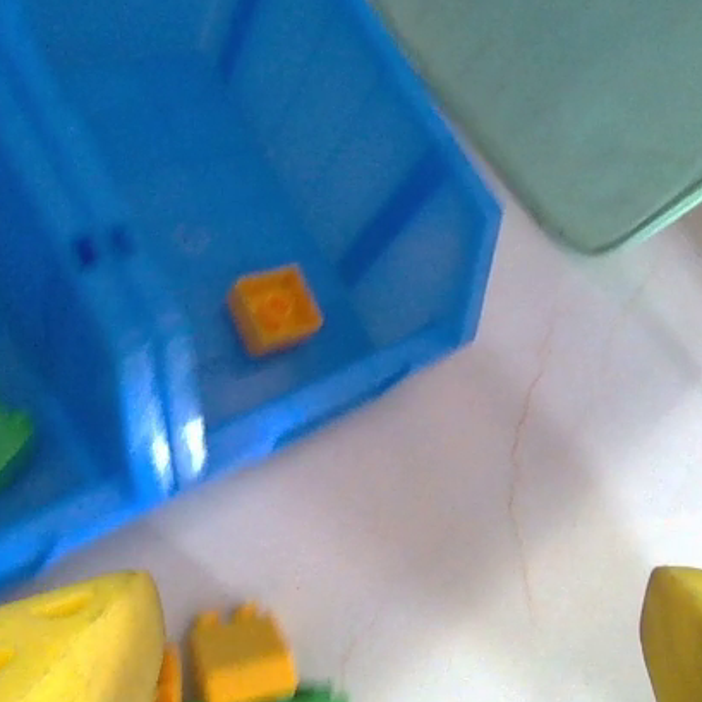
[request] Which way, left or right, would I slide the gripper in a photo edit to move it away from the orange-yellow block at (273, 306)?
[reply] Right
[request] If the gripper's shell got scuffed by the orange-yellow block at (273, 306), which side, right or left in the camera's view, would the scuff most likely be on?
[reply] Left
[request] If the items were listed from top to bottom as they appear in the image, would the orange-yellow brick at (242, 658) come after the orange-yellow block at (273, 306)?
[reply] Yes
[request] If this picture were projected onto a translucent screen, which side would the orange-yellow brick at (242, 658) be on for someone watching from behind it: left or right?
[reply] Right
